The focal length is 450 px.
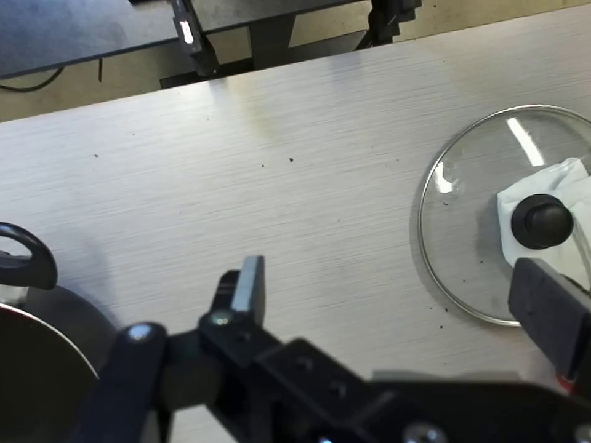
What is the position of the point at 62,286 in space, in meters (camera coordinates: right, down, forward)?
(-0.258, 0.072, 0.504)

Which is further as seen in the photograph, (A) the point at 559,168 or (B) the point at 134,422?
(A) the point at 559,168

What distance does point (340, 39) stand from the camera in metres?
1.239

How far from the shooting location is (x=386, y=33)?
0.482 meters

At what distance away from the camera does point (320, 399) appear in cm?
8.0

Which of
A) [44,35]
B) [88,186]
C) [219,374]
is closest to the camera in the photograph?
[219,374]

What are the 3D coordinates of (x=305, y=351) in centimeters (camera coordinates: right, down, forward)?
(0.2, 2.7, 9.4)

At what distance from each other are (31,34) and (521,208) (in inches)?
21.03

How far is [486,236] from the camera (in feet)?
1.720

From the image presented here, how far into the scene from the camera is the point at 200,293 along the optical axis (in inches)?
20.36

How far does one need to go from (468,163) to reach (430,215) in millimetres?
72

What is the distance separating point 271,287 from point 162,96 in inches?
9.45

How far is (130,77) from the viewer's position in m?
1.306

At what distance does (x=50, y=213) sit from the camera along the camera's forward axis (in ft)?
1.610

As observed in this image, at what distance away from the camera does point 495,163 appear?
510 mm

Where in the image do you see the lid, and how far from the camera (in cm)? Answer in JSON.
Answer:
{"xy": [542, 221], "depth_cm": 48.0}

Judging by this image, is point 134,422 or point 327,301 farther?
point 327,301

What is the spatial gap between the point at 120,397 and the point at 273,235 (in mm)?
427
